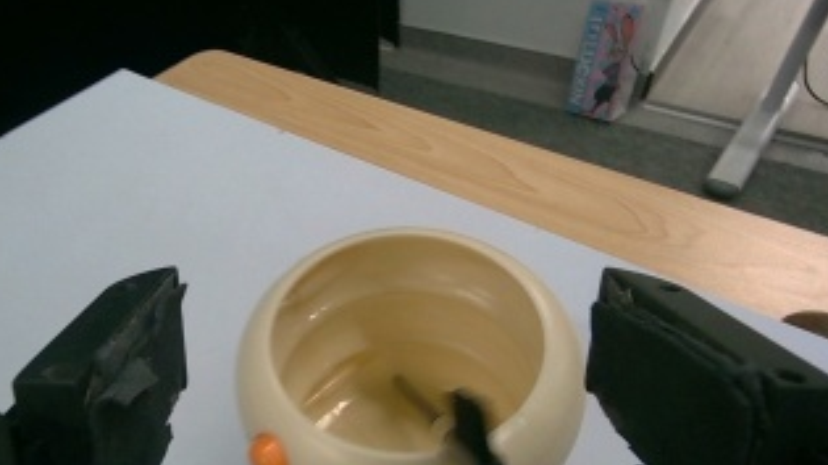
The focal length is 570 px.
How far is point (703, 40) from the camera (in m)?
1.644
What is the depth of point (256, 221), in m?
0.352
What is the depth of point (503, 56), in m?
1.622
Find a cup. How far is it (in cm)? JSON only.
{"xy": [408, 306], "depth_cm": 21.0}
